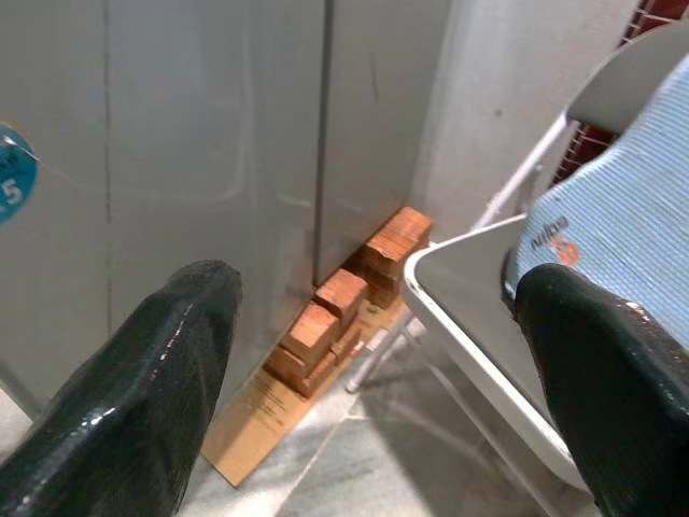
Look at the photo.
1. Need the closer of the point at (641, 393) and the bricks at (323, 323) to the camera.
Looks like the point at (641, 393).
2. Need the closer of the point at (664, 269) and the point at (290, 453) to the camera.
Looks like the point at (664, 269).
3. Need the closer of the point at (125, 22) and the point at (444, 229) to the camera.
Looks like the point at (125, 22).
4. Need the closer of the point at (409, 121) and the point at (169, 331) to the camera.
Looks like the point at (169, 331).
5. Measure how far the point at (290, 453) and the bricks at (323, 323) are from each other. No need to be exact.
It comes to 26 cm.
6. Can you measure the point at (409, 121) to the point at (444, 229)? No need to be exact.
I get 35 cm.
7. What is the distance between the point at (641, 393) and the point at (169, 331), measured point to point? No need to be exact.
About 7 cm.
